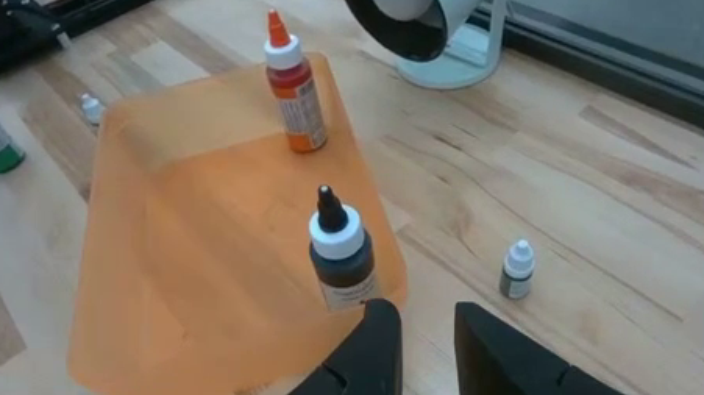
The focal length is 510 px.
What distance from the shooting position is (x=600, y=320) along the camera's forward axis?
12.13 inches

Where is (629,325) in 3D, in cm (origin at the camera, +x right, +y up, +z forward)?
(17.5, -8.0, 30.3)

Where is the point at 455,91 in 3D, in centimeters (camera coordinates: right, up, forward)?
(9.9, 10.0, 48.7)

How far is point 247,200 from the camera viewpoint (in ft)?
1.40

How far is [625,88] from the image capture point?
0.45 meters

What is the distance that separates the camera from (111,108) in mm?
422

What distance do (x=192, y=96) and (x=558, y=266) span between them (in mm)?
321

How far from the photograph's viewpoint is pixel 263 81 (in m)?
0.45

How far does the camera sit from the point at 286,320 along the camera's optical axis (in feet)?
1.12

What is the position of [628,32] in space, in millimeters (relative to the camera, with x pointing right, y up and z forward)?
(1147, 685, 2081)

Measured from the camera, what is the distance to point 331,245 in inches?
10.17

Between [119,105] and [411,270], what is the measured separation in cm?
27.2

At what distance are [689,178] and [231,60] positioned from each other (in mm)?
464

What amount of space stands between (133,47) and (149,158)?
242mm

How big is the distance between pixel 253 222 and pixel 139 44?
354 millimetres

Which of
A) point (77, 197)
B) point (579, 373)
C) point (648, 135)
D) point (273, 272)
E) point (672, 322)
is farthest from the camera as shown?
point (77, 197)

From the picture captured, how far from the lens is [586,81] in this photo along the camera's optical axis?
470 mm

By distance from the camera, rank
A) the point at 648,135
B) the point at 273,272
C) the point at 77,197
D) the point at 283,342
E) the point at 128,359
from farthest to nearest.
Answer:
1. the point at 77,197
2. the point at 648,135
3. the point at 273,272
4. the point at 128,359
5. the point at 283,342

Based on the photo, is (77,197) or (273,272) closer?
(273,272)

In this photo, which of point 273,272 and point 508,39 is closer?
point 273,272

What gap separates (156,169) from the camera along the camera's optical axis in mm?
471

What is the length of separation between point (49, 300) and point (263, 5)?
440 mm

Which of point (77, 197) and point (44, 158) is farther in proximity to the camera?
point (44, 158)
